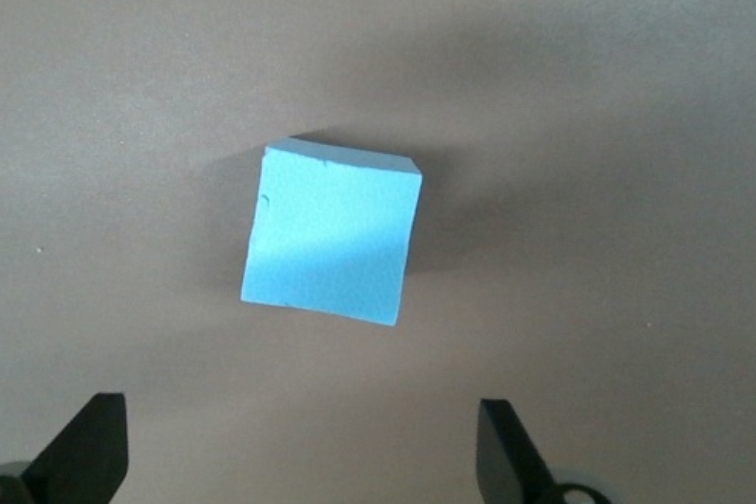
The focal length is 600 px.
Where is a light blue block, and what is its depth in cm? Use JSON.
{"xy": [333, 216], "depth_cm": 21.2}
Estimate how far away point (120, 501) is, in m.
0.305
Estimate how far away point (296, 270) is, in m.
0.216
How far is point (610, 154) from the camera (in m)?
0.270
